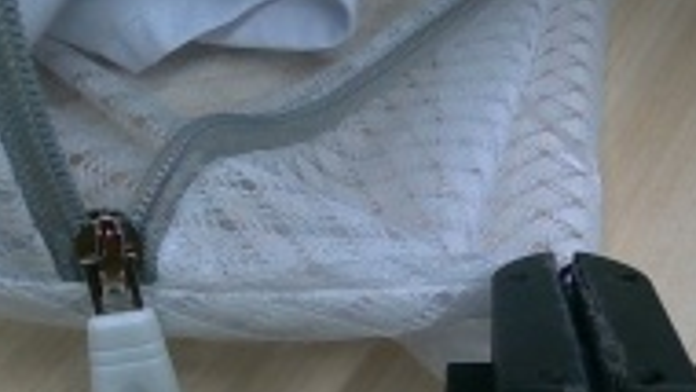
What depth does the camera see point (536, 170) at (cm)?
14.3
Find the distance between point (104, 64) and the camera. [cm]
15.6
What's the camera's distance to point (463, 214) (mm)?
133
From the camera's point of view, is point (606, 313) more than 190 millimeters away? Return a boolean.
False
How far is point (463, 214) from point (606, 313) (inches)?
2.0
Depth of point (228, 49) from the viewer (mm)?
166
